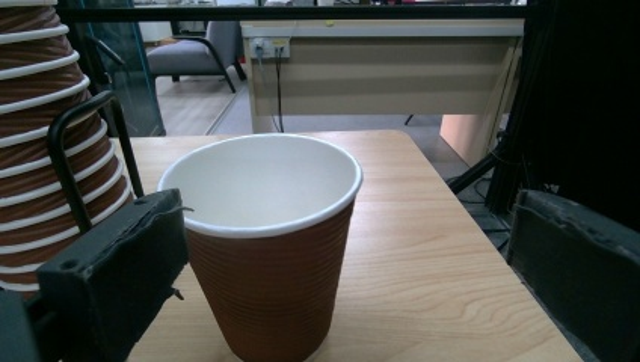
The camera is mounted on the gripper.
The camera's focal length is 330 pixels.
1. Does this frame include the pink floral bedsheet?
no
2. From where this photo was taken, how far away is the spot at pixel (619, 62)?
0.99 metres
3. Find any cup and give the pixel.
(267, 242)
